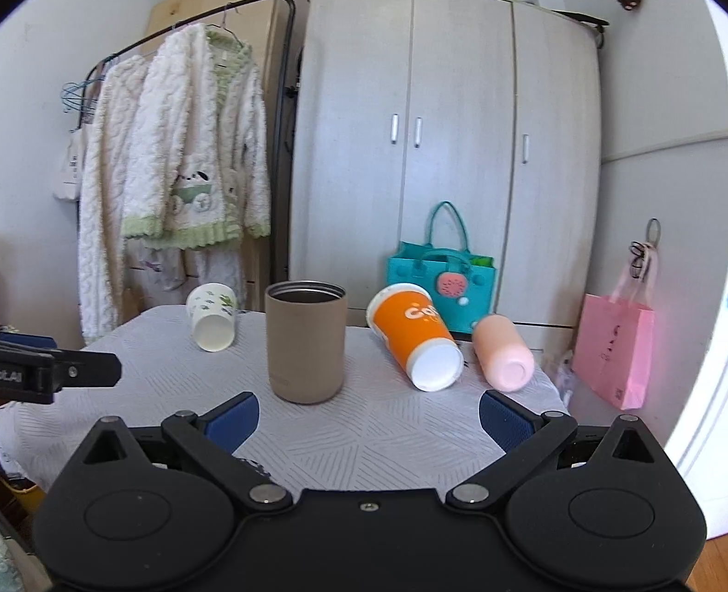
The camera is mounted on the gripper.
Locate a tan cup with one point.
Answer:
[305, 342]
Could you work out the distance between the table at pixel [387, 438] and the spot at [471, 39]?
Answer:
120.2 centimeters
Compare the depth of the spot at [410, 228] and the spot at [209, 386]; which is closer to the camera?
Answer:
The spot at [209, 386]
